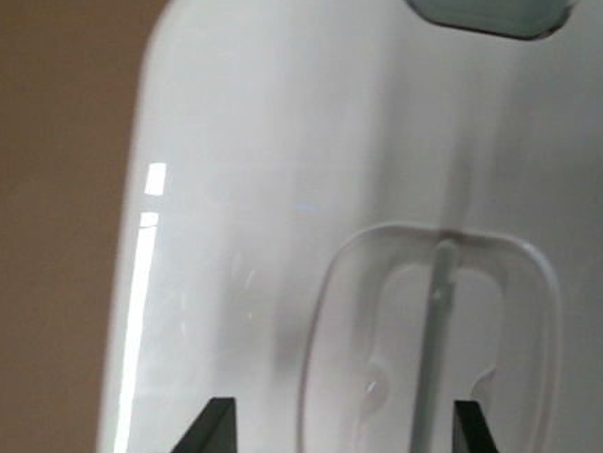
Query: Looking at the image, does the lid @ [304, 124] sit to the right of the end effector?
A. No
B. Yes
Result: A.
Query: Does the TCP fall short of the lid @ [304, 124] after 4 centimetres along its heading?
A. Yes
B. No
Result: A.
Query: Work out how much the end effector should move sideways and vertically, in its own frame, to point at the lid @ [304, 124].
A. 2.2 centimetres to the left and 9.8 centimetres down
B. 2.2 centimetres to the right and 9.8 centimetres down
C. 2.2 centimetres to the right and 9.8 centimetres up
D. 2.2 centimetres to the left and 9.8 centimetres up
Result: D.
